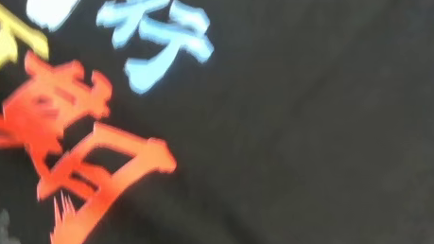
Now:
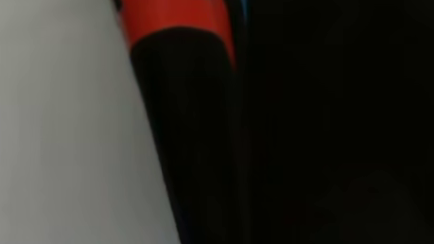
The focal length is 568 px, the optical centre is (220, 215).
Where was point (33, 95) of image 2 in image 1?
out of view
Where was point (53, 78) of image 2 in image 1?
out of view
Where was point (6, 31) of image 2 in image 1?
out of view
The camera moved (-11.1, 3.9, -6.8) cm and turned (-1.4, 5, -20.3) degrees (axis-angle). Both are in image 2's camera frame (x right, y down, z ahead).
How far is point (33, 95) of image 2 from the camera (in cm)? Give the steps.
Same point in image 1: out of view, so can't triangulate
Estimated depth ≈ 28.6 cm
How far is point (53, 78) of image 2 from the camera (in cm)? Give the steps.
Same point in image 1: out of view, so can't triangulate
Estimated depth ≈ 28.4 cm
